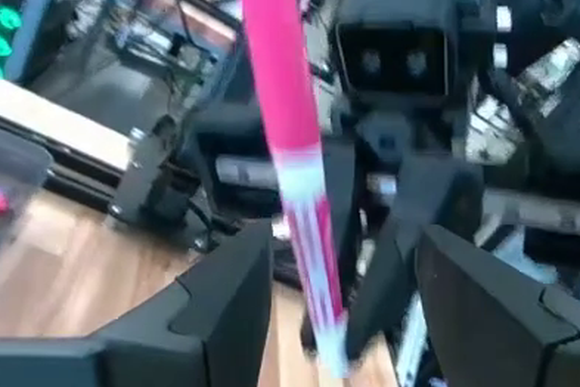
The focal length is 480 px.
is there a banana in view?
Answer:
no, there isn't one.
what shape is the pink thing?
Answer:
it's long and thin, like a stick.
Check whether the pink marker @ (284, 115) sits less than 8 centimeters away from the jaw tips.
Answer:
Yep.
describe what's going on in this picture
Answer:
a pink and white stick-like object is in front of the camera, with dark gripper fingers at the bottom of the view. behind it there's a blurry mix of black robotic-looking equipment over a light wood surface. some green lights show in the top left corner.
